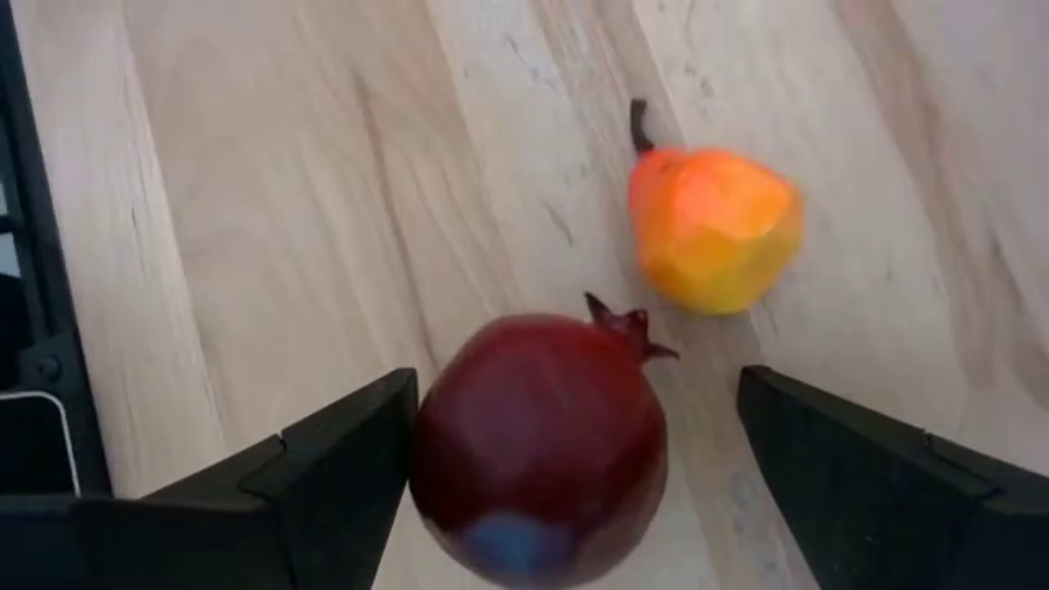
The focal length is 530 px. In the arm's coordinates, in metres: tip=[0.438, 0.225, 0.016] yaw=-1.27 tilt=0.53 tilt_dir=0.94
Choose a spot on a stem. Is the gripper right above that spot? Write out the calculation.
Stem: at (638, 123)
Where the gripper would land: (578, 388)
Error right in the image ≈ 0.012 m
Error up in the image ≈ 0.058 m
Image right, in the arm's axes = (cos(yaw), sin(yaw)) = (cos(-1.27), sin(-1.27)) = (0.296, -0.955)
Image up, in the arm's axes = (-sin(yaw), cos(yaw)) = (0.955, 0.296)
Move = error right · image right + error up · image up = 0.012 · (0.296, -0.955) + 0.058 · (0.955, 0.296) = (0.059, 0.006) m
New position = tip + move = (0.438, 0.225) + (0.059, 0.006) = (0.497, 0.231) m
Length of the move = √(0.059² + 0.006²) = 0.059 m
Lined up (within 0.02 m)? 0.059 ≥ 0.02, so no
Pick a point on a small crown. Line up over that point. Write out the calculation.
Small crown: at (628, 328)
Where the gripper would land: (578, 388)
Error right in the image ≈ 0.009 m
Error up in the image ≈ 0.013 m
Image right, in the arm's axes = (cos(yaw), sin(yaw)) = (cos(-1.27), sin(-1.27)) = (0.296, -0.955)
Image up, in the arm's axes = (-sin(yaw), cos(yaw)) = (0.955, 0.296)
Move = error right · image right + error up · image up = 0.009 · (0.296, -0.955) + 0.013 · (0.955, 0.296) = (0.015, -0.005) m
New position = tip + move = (0.438, 0.225) + (0.015, -0.005) = (0.453, 0.220) m
Length of the move = √(0.015² + (-0.005)²) = 0.016 m
Lined up to begin with (within 0.02 m)? 0.016 < 0.02, so yes
